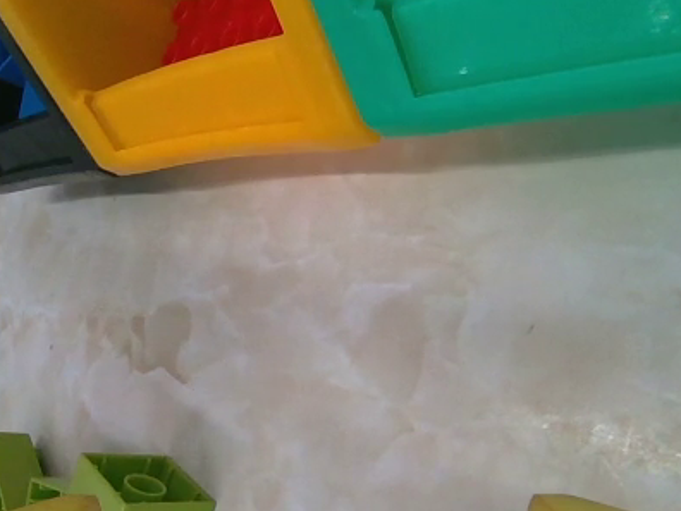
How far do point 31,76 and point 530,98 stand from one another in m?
0.170

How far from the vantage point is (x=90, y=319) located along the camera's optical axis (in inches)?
11.04

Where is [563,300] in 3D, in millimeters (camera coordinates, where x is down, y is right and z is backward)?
(9, 47, -144)

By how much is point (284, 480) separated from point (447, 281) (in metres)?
0.072

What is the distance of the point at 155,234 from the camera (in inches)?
10.23

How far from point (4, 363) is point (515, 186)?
28.1 centimetres

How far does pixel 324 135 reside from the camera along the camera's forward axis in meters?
0.157

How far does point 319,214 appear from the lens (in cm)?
20.0

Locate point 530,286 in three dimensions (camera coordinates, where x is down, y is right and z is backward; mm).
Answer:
(7, 41, -149)

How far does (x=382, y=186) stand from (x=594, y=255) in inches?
2.48

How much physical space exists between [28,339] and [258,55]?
22.4cm

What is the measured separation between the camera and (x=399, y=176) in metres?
0.182

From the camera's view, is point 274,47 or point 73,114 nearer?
point 274,47

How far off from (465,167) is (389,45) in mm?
48

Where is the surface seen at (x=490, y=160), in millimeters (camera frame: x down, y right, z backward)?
(-23, 36, -164)

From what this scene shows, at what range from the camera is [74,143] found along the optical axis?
0.231 m

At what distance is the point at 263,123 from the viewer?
0.555 ft

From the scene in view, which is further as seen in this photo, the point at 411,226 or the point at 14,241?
the point at 14,241

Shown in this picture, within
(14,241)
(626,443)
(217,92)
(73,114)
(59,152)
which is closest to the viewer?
(626,443)

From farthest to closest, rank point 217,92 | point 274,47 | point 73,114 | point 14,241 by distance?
point 14,241
point 73,114
point 217,92
point 274,47

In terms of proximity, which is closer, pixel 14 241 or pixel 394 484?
pixel 394 484

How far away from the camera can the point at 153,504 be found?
185 mm

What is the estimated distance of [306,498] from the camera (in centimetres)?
17.8
